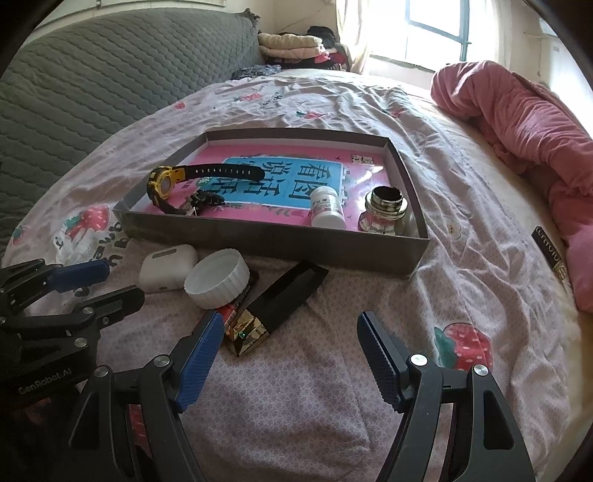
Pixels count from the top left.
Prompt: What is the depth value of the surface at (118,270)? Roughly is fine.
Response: about 180 mm

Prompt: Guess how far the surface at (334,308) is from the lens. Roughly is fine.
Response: about 159 mm

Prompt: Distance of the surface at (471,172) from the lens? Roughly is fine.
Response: about 315 mm

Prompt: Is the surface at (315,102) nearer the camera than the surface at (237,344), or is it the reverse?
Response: the surface at (237,344)

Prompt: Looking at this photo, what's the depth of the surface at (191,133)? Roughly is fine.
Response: about 405 mm

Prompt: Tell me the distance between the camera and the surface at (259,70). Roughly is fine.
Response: about 1082 mm

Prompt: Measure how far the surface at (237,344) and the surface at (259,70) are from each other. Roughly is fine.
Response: about 1544 mm

